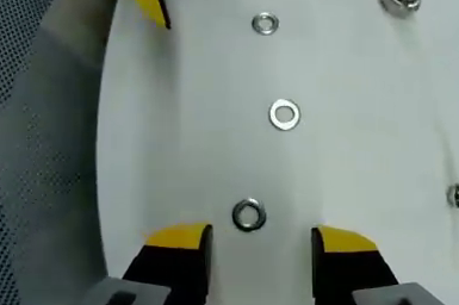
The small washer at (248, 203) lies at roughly 138 millimetres from the camera.
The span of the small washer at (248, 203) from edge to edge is 19 millimetres.
